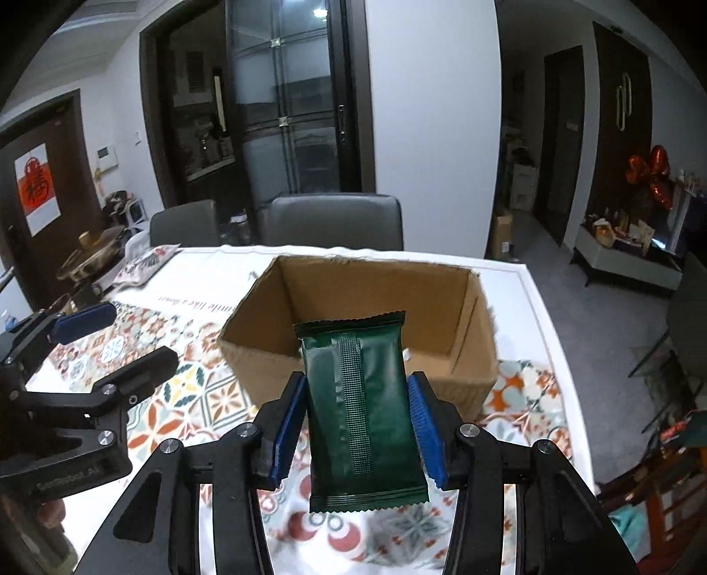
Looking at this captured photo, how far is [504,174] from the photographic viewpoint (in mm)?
2755

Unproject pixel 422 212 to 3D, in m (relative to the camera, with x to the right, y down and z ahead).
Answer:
(0.329, -0.465, 1.303)

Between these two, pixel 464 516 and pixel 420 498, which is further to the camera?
pixel 420 498

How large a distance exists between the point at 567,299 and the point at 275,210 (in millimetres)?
1924

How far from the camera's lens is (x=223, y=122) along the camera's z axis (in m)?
2.542

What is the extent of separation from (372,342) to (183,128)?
122.51 inches

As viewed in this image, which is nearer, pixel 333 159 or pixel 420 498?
pixel 420 498

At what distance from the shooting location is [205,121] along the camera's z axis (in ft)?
7.153

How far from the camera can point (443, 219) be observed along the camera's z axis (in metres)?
1.297

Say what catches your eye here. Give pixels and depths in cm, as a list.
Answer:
- open cardboard box (261, 354): 20.2 cm
- dark green snack packet (360, 407): 10.3 cm

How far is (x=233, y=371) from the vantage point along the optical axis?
23.6 cm

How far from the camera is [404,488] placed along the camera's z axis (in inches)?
3.47

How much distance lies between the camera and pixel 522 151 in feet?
8.469

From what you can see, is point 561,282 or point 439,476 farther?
point 561,282

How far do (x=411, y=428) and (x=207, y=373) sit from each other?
0.382 metres

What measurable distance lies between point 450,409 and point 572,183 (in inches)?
113.22

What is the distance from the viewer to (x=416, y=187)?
1.226 m

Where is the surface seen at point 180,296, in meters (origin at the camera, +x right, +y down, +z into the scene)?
(-0.418, -0.020, 0.547)
